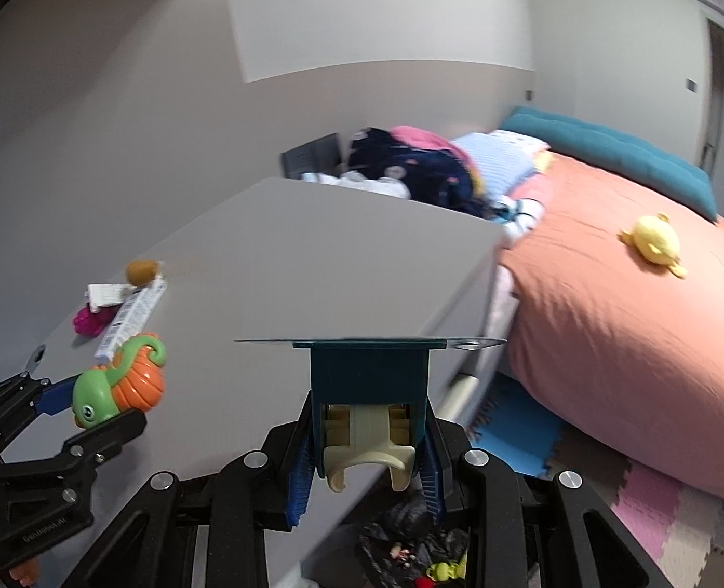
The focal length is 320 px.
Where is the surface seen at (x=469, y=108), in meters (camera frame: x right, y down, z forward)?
(0.483, -0.859, 1.222)

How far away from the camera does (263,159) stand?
2.011 feet

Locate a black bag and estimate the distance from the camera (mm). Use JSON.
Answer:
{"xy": [418, 551], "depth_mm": 617}

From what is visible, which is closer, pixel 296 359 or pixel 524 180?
pixel 296 359

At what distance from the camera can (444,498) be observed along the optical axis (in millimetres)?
62

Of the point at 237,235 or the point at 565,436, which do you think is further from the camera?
the point at 565,436

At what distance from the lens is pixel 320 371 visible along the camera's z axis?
89mm

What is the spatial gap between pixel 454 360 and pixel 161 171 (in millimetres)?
567

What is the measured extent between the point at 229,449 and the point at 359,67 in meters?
0.87

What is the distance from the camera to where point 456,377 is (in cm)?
57.4

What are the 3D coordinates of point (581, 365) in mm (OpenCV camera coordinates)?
(560, 170, 659)

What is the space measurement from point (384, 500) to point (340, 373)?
33.19 inches

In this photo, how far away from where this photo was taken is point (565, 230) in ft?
2.75

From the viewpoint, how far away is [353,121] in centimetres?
75.9

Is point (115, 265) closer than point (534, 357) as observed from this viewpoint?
Yes

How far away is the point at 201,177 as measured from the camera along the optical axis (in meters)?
0.52

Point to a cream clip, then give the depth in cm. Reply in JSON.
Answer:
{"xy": [370, 446], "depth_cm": 8.6}

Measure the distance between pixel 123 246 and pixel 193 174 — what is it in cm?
18.3

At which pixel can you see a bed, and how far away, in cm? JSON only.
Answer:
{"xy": [626, 360], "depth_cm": 56.3}

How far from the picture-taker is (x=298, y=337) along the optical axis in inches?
10.85
